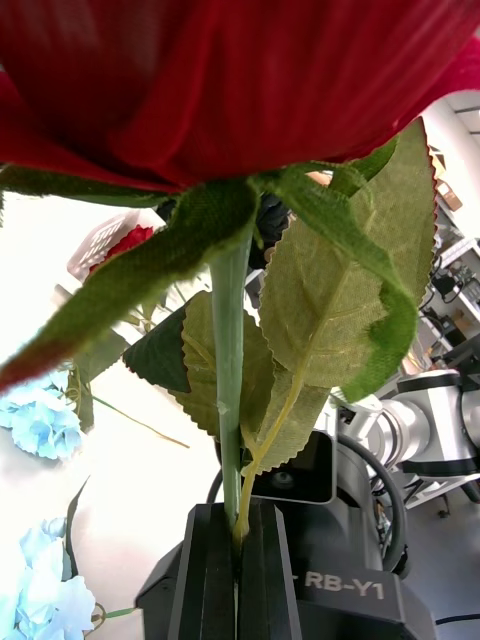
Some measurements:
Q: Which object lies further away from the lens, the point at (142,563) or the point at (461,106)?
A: The point at (461,106).
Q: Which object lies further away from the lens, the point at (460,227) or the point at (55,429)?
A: The point at (460,227).
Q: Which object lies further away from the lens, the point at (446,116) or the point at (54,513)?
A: The point at (446,116).
